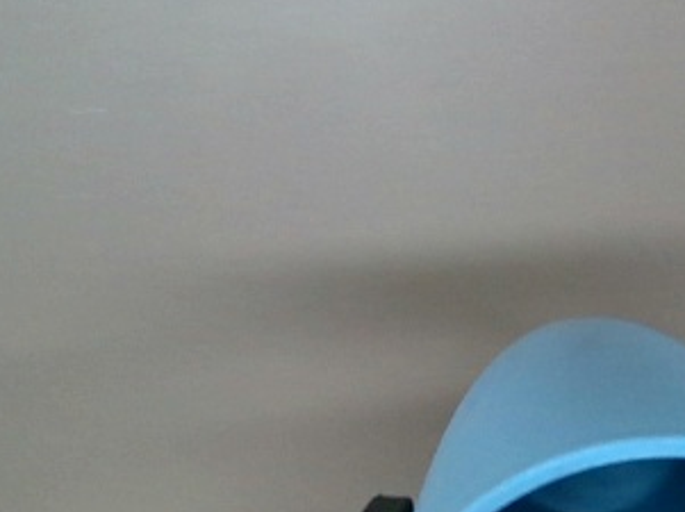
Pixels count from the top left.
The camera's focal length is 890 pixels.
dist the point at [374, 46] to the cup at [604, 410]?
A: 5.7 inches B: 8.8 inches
B
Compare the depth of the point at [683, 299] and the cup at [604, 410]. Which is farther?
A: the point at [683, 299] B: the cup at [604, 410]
A
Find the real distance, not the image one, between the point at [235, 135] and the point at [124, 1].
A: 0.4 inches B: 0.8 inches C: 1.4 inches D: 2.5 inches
D
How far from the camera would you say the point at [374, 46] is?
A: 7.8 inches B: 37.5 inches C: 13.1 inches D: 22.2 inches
C
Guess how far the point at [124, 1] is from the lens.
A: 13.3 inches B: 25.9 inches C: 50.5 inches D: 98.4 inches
A
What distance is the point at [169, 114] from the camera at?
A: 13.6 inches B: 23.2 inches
A
